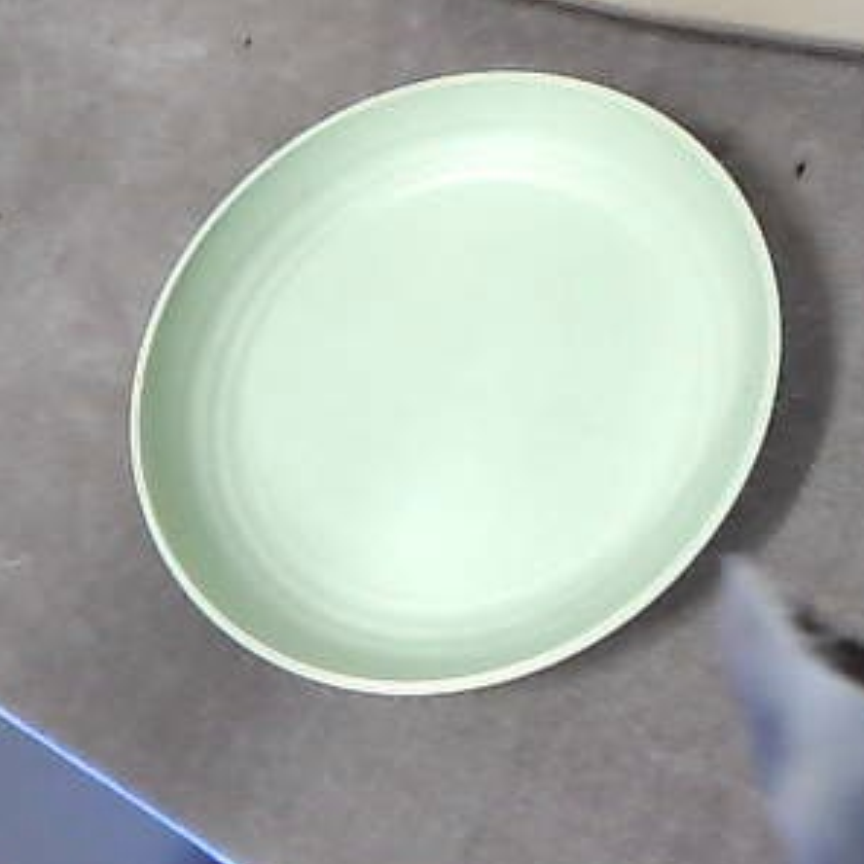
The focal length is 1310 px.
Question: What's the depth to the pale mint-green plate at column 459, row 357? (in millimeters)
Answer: Around 407 mm.

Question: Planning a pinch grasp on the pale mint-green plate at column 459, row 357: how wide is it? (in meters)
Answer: Around 0.198 m.

